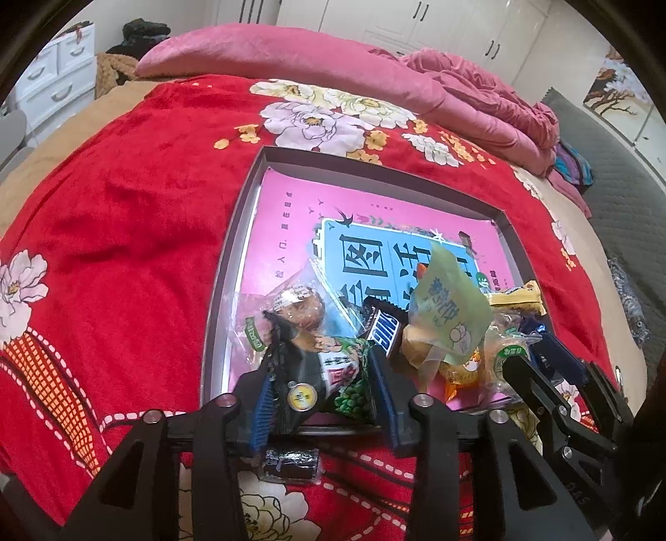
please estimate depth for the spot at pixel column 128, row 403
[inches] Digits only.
3.9

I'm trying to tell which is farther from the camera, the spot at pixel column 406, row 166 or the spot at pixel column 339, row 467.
spot at pixel column 406, row 166

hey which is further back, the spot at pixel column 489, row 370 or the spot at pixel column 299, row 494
spot at pixel column 489, row 370

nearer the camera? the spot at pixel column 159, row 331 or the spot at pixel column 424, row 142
spot at pixel column 159, row 331

